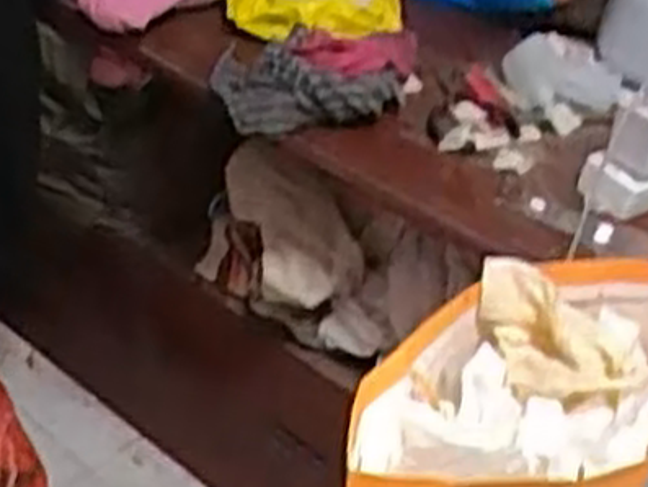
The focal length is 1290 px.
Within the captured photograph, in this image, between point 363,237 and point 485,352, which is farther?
point 363,237

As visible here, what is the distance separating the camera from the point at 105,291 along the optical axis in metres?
1.418

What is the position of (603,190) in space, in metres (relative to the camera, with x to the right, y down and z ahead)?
(0.221, -0.041, 1.064)

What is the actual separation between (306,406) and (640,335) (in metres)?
0.430

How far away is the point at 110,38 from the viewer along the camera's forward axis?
1181 mm

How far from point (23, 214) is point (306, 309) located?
339 millimetres

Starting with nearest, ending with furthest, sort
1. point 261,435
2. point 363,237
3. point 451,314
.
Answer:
point 451,314, point 363,237, point 261,435

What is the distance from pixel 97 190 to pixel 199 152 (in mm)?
121

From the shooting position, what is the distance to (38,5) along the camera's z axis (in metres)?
1.161

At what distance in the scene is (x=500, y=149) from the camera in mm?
1114

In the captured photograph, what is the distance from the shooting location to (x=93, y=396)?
1.572 m

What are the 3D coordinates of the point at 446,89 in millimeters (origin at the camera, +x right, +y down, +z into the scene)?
(106, -135, 1161)

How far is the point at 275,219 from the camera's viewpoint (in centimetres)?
132.1

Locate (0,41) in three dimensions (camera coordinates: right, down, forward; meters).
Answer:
(-0.303, -0.190, 1.196)

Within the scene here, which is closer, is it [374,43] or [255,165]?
[374,43]

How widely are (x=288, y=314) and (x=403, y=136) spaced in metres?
0.250

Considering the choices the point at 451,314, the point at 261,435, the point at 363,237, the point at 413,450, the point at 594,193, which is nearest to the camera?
the point at 413,450

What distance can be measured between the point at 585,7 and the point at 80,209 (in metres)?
0.542

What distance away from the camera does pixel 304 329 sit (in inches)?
50.65

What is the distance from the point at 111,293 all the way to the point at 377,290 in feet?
1.063

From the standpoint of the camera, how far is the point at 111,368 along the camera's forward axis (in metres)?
1.519

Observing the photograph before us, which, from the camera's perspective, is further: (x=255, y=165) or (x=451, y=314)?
(x=255, y=165)

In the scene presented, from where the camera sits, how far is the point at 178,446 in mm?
1523
